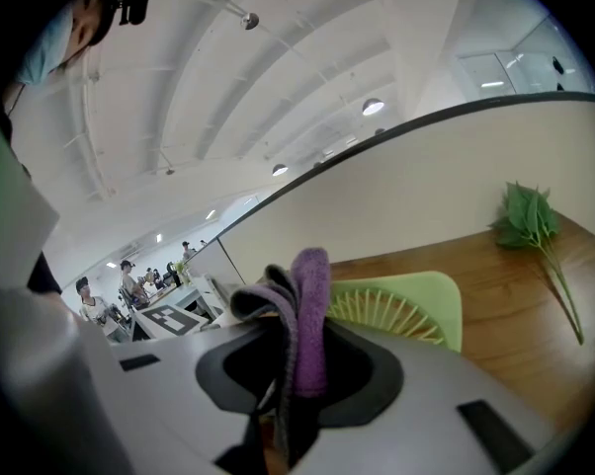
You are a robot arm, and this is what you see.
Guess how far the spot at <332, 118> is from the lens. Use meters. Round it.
3.65 meters, roughly.

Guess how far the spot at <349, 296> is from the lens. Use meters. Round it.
0.12 meters, roughly.

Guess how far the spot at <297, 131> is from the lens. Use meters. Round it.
3.97 meters, roughly.

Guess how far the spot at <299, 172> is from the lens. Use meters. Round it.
5.43 meters, roughly.

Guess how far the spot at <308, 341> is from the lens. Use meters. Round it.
0.08 meters, roughly.

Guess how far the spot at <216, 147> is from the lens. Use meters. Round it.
3.47 meters, roughly.

